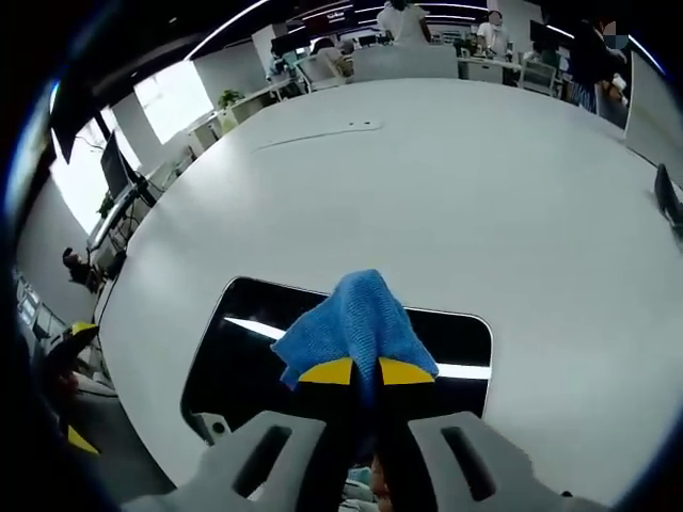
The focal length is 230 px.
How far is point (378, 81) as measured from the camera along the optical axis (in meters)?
0.731

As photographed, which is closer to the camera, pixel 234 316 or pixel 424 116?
pixel 234 316

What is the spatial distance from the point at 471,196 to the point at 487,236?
56 millimetres

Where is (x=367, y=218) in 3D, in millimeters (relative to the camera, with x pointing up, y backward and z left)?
(41, -219, -15)

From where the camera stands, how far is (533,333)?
0.115 metres

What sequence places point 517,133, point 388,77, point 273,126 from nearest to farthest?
point 517,133, point 273,126, point 388,77

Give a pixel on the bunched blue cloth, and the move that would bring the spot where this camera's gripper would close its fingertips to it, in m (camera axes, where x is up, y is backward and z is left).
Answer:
[352,326], offset (0.021, 0.016, 0.011)

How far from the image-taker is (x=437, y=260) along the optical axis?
0.562 feet

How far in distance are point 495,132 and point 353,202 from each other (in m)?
0.305

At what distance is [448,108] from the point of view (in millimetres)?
389

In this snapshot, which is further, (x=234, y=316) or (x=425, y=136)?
(x=425, y=136)

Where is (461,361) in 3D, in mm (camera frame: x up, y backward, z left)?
(-62, -116, -67)

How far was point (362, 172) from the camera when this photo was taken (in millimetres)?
273

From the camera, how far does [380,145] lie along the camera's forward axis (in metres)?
0.312

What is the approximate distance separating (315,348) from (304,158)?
0.318 meters

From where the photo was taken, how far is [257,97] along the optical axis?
2.635 meters

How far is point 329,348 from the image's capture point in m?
0.118

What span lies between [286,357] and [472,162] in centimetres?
29.6
